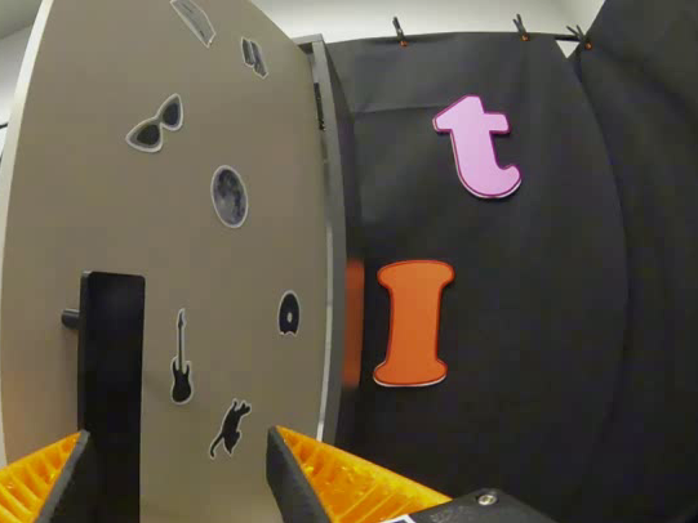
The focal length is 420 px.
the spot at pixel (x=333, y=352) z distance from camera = 0.426 meters
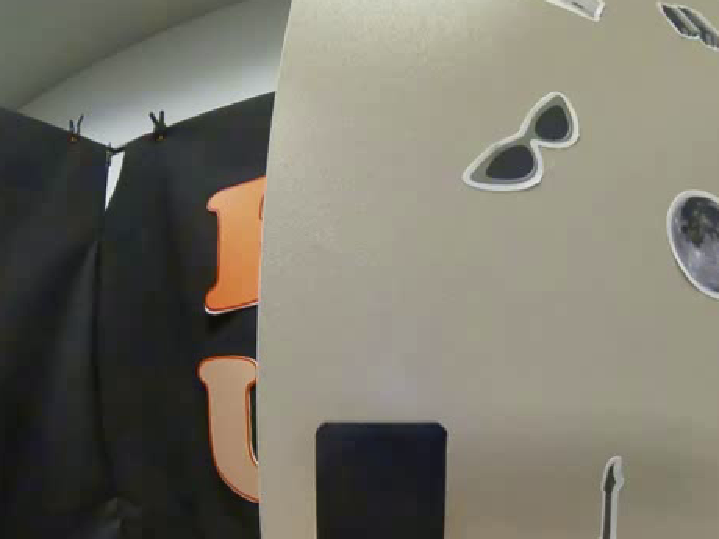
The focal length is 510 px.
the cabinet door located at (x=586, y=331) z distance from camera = 0.145 meters
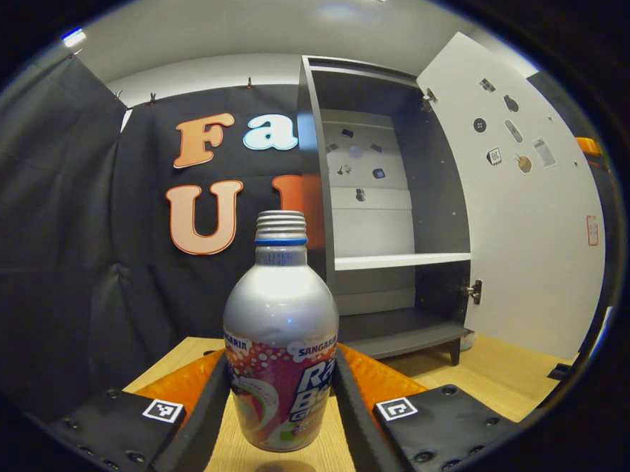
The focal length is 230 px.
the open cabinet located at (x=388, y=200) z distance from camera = 0.723 meters
